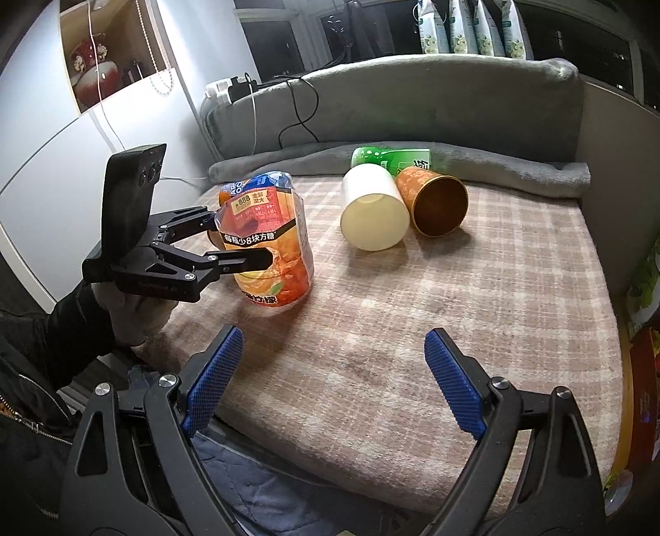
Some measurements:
For a person standing where the camera is and facing the same way, which hand, left or right, is nearer to the copper cup at 434,198?
Right
After a top-bottom mirror of this image, would the copper cup at 434,198 sit in the right or left half?
Right
